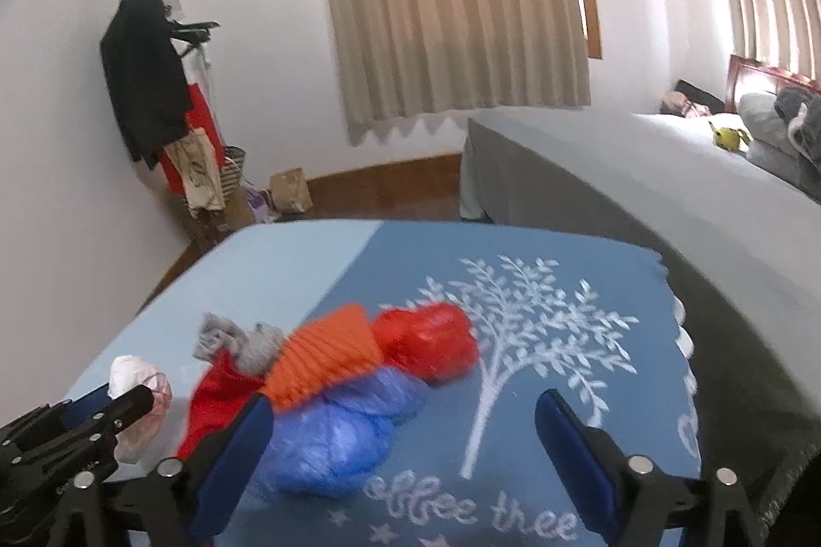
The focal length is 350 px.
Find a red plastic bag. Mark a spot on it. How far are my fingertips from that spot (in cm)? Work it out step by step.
Where the fingertips would meet: pixel (408, 392), depth ≈ 12.9 cm
Red plastic bag: pixel (427, 341), depth ≈ 19.8 cm
Forward = object depth - fingertip depth = 19.8 - 12.9 = 6.9 cm
Right of the fingertips ≈ 1.1 cm
Down from the fingertips ≈ -1.1 cm
Distance = √(forward² + right² + down²) = √(6.9² + 1.1² + (-1.1)²) = 7.1 cm
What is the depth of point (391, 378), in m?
0.193
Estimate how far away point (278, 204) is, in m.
2.012
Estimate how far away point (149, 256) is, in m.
1.226
